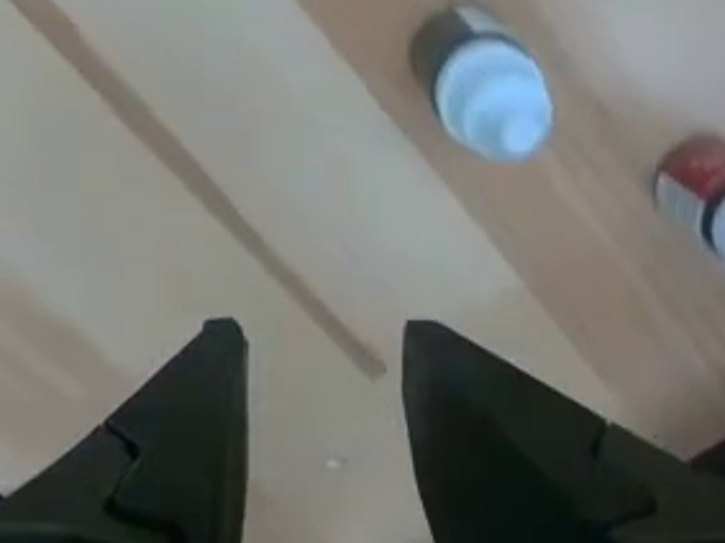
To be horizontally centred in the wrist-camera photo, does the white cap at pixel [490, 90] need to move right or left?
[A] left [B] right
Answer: [A]
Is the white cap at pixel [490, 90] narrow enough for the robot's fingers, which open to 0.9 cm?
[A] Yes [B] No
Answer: [B]
